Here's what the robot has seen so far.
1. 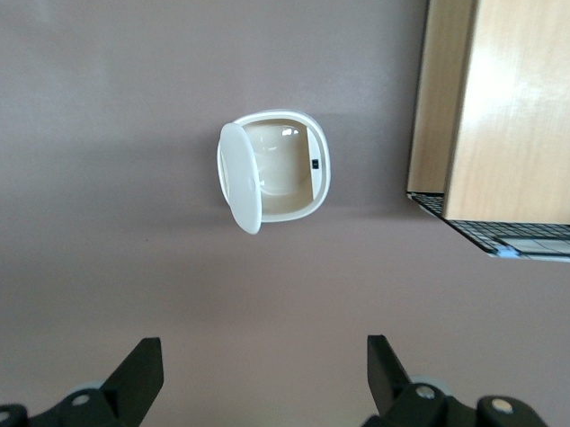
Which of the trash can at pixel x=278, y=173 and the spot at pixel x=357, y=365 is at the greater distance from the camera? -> the spot at pixel x=357, y=365
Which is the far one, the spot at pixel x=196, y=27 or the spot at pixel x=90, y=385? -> the spot at pixel x=90, y=385
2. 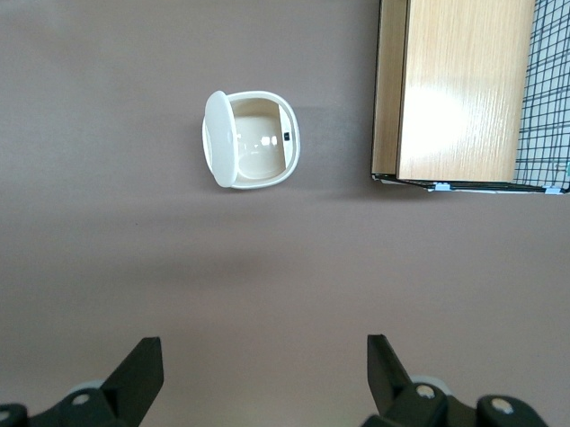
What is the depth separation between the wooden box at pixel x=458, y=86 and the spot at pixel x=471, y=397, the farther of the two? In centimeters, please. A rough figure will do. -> approx. 24 centimeters
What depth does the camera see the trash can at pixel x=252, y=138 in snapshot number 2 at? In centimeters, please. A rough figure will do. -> approx. 60 centimeters
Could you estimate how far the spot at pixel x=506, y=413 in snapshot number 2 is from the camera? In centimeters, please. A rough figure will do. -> approx. 8 centimeters
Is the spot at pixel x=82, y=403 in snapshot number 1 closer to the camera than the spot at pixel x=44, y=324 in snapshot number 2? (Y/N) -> Y
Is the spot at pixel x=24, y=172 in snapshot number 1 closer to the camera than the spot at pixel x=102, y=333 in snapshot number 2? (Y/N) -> Y
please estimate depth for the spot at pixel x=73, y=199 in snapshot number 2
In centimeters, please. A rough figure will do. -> approx. 63 centimeters
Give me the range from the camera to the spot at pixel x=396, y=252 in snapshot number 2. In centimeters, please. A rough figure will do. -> approx. 63 centimeters
